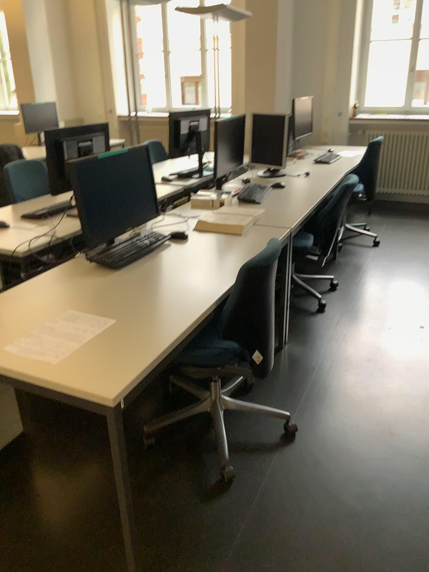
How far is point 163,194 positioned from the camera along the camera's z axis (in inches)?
144

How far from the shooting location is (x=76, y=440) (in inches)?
84.9

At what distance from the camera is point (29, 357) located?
4.73 feet

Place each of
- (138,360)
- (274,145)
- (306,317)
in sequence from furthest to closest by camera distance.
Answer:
(274,145)
(306,317)
(138,360)

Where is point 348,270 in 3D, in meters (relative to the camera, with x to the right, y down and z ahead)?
(1.15, -0.08, 4.05)

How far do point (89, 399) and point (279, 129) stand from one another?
322cm

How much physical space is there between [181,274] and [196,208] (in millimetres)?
1197

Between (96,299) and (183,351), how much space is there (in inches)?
17.2

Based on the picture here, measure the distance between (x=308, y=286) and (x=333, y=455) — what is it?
1.74m

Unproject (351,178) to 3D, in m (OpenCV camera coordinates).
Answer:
(1.15, -0.85, 4.00)

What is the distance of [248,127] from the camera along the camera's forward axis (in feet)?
12.5

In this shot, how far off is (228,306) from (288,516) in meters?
0.80

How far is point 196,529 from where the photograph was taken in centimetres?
172

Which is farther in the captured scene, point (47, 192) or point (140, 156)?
point (47, 192)

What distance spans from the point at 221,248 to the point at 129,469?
1097 mm

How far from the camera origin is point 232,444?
6.91ft

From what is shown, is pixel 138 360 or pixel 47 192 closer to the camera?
pixel 138 360

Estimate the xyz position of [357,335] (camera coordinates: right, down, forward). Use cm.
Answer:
(90, 35, 299)

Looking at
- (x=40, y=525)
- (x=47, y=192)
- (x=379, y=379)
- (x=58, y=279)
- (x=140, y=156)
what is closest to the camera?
(x=40, y=525)

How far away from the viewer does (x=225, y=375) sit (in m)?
1.99

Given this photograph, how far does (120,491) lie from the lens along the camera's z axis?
1446 millimetres

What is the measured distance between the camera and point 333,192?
3.44 metres

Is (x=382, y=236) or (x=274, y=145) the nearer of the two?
(x=274, y=145)
